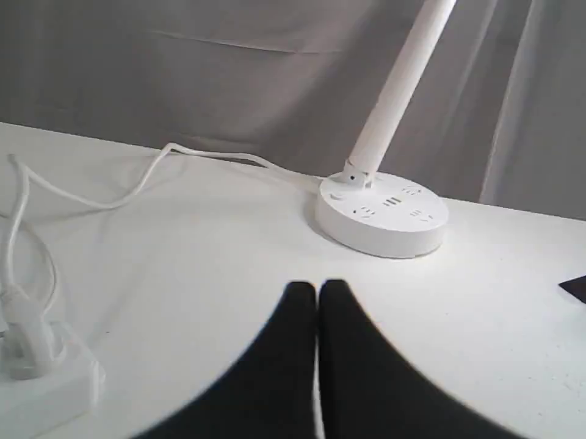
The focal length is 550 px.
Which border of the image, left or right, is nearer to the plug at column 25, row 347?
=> left
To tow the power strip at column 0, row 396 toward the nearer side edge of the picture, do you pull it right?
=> no
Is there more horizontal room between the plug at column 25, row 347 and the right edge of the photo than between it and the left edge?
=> yes
